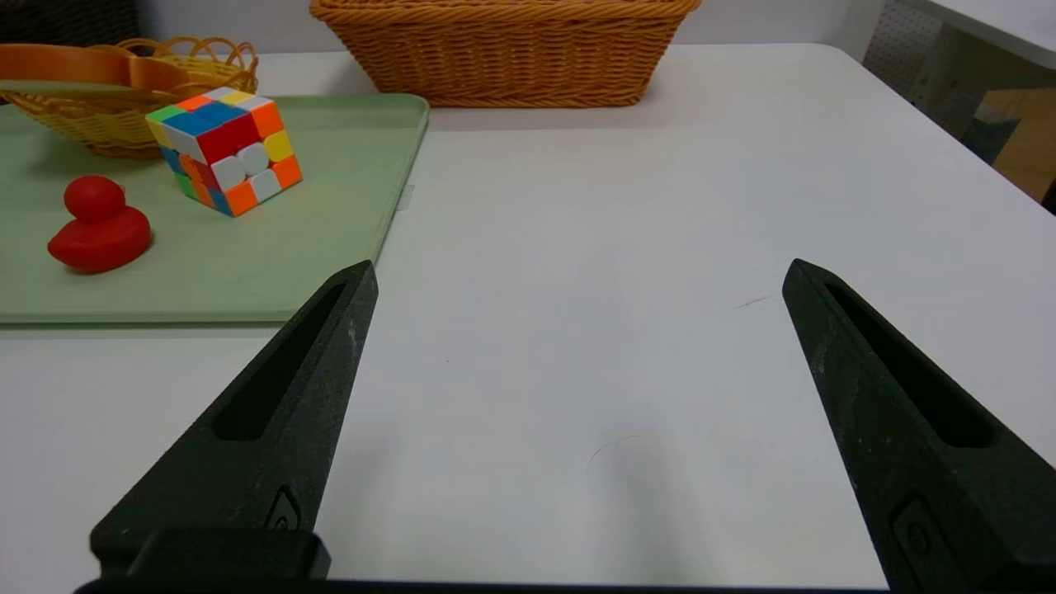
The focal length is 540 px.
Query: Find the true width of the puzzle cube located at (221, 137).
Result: 7.3 cm
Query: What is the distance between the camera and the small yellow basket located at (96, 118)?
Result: 35.9 cm
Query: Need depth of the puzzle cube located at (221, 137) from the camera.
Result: 30.7 cm
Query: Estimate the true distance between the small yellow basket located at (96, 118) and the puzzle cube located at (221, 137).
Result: 13.0 cm
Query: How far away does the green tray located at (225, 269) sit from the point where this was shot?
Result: 29.6 cm
